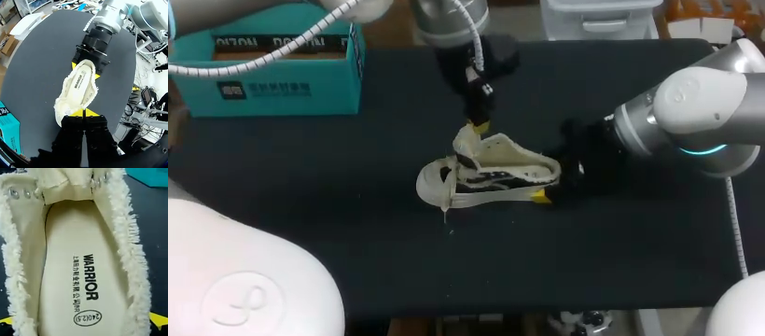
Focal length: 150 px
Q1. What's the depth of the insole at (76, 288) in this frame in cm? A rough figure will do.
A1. 10 cm

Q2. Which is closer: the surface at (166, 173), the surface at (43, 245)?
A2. the surface at (43, 245)

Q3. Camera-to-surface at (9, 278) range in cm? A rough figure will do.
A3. 8 cm

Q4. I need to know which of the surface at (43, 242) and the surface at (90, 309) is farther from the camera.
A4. the surface at (43, 242)

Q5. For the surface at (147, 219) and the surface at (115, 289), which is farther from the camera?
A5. the surface at (147, 219)

